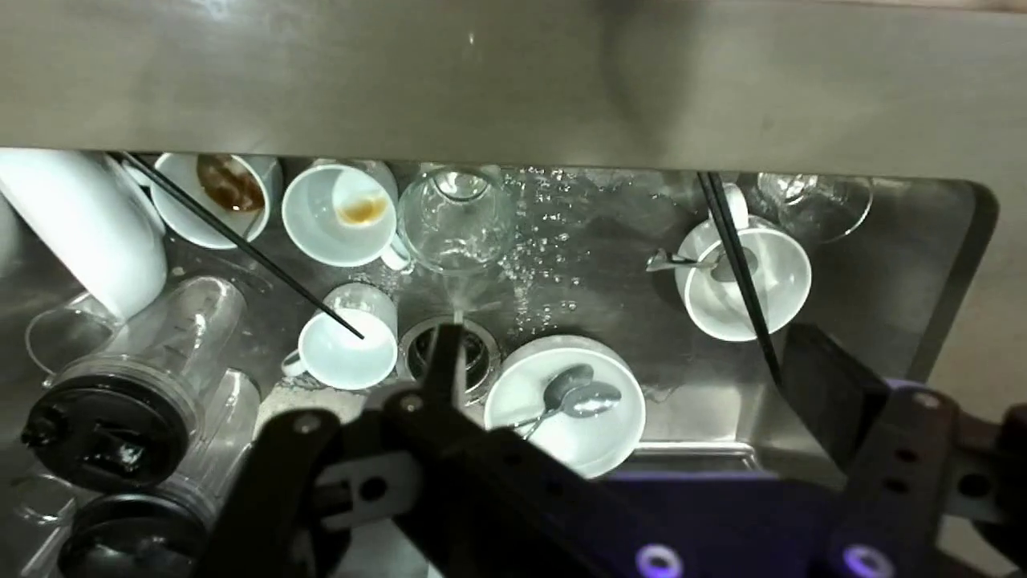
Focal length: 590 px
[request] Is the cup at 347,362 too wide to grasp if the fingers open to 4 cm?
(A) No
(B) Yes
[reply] B
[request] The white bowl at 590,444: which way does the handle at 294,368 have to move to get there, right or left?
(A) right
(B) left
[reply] A
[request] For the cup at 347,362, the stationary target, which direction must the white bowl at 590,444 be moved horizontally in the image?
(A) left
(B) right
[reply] A
